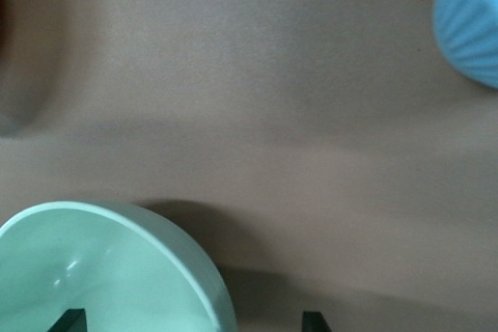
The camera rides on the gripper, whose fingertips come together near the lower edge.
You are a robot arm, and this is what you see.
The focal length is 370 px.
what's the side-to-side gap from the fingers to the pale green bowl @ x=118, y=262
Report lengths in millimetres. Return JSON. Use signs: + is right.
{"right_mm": -48}
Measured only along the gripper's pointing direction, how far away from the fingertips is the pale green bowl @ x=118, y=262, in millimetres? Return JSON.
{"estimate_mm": 50}
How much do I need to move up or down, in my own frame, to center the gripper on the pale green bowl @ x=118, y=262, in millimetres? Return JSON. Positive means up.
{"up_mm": 10}
